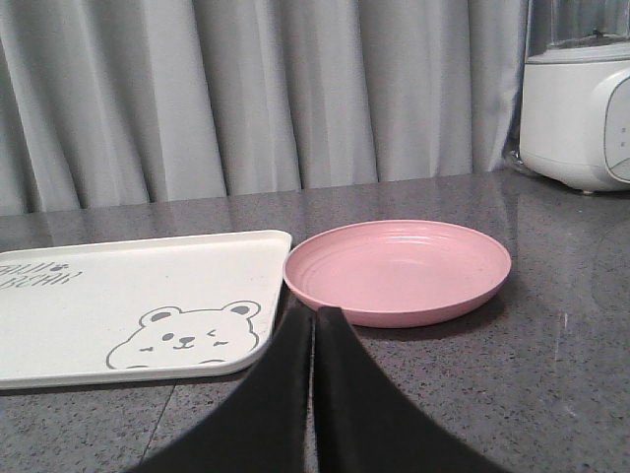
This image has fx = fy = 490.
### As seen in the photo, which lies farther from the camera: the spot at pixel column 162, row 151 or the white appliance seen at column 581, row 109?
spot at pixel column 162, row 151

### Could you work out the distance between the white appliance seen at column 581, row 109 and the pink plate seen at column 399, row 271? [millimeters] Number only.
331

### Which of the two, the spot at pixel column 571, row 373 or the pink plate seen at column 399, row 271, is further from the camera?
pink plate seen at column 399, row 271

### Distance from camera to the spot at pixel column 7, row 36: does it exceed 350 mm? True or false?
True.

